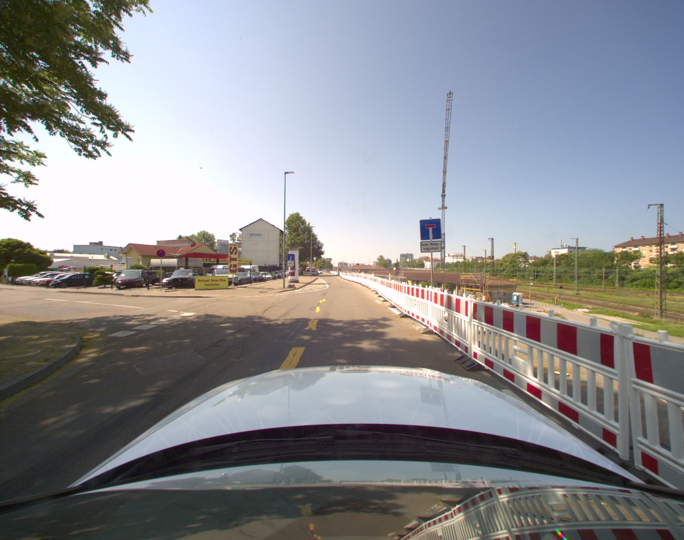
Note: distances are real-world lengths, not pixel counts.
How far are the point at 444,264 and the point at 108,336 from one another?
79.4 meters

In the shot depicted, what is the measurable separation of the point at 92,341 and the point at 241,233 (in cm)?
6764

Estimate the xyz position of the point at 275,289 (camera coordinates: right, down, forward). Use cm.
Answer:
(-595, 173, 2122)

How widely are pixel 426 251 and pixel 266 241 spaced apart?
6663 centimetres

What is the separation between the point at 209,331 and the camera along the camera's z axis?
6.59 m

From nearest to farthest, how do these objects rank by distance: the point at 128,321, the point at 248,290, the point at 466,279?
the point at 128,321, the point at 248,290, the point at 466,279

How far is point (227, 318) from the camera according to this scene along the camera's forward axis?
842 centimetres

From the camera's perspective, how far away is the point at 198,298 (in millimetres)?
16150

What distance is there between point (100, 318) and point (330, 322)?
316 inches

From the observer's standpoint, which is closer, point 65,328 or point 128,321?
point 65,328

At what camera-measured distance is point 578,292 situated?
244 feet

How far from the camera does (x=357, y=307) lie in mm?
10571

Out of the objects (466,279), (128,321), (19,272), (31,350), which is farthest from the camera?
(466,279)

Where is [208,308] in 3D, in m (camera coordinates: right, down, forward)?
(-5.85, 1.67, 10.80)

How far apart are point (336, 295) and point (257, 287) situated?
9.15 m

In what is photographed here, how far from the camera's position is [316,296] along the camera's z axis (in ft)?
50.6

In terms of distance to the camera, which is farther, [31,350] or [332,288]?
[332,288]

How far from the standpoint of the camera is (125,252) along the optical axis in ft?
166

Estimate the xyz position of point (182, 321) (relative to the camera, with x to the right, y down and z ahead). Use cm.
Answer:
(-511, 163, 795)

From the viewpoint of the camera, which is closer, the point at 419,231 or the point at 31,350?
the point at 31,350

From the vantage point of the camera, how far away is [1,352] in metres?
4.46

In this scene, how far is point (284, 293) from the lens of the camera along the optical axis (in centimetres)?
1883

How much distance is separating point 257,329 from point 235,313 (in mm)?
2990
